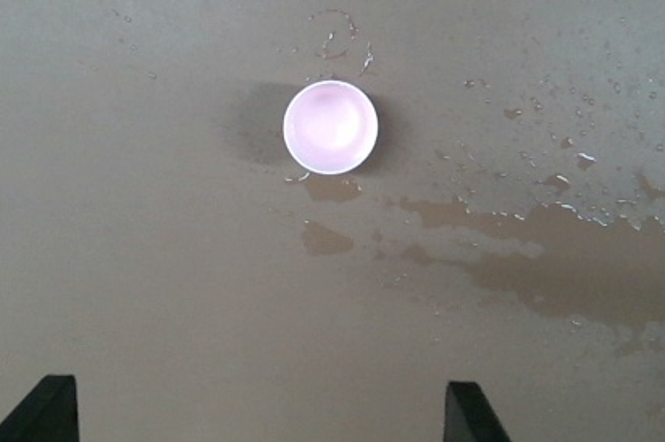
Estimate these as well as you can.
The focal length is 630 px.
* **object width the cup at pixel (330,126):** 8 centimeters
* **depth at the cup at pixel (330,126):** 56 centimeters
